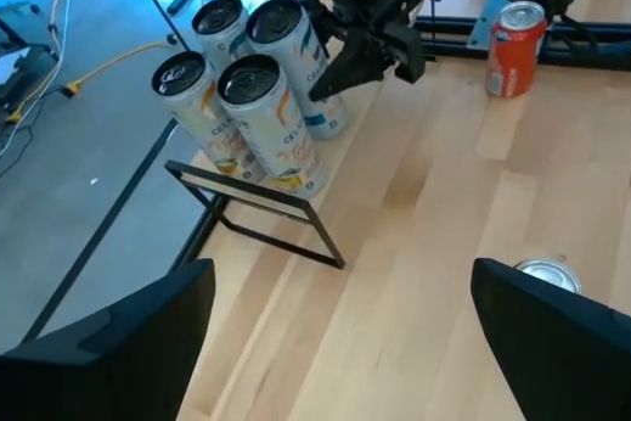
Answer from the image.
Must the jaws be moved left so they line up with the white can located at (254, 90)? Yes.
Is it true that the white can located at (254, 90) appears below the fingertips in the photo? No.
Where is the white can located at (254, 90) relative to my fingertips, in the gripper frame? Left 49 mm, up 35 mm and forward 226 mm.
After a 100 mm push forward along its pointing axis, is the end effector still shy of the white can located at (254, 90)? Yes.
